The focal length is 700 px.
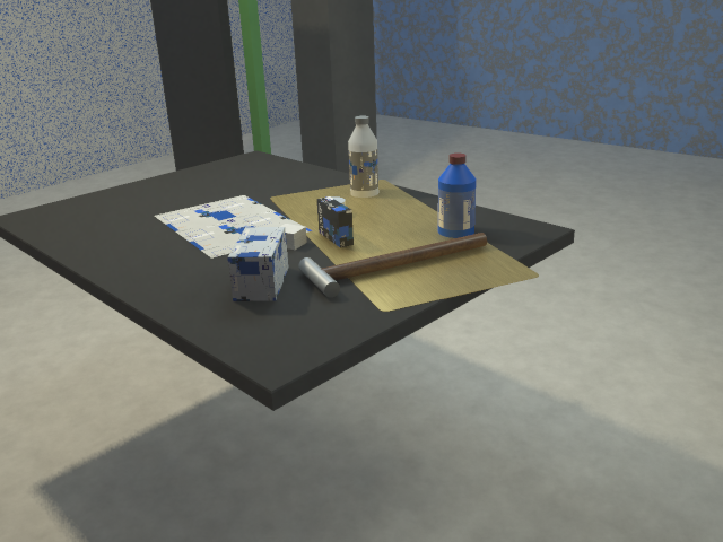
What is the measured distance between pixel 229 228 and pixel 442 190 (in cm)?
42.7

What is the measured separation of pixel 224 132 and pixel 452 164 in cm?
156.5

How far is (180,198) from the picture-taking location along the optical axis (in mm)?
1573

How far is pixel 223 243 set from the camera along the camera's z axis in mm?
1304

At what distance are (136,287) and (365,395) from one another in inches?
36.08

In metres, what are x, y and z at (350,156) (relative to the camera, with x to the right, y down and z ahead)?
(-0.024, -0.248, 1.501)

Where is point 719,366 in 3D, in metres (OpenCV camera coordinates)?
(1.017, 0.272, 1.980)

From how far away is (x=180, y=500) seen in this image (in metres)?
1.565

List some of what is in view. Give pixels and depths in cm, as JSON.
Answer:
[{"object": "block", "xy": [295, 236], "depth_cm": 125.8}, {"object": "box", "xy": [334, 221], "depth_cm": 125.5}]

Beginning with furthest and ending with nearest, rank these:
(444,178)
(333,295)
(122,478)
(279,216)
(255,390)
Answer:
(122,478), (279,216), (444,178), (333,295), (255,390)

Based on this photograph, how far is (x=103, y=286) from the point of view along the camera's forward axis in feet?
3.775

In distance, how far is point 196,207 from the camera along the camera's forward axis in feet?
4.941

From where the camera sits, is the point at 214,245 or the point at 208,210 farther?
the point at 208,210

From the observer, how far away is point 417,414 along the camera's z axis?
71.81 inches

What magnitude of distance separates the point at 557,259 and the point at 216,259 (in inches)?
70.64

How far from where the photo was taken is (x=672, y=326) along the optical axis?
2.195 meters

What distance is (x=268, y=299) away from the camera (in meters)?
1.075

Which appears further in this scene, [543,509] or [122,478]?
[122,478]
